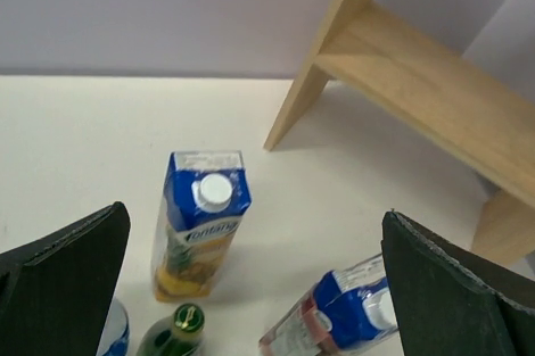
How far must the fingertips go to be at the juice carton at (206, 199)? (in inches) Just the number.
9.4
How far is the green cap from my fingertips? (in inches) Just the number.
10.0
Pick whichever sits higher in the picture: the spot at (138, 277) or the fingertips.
the fingertips
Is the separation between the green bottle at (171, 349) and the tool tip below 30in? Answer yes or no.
yes
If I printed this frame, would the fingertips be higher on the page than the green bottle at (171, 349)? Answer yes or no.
yes
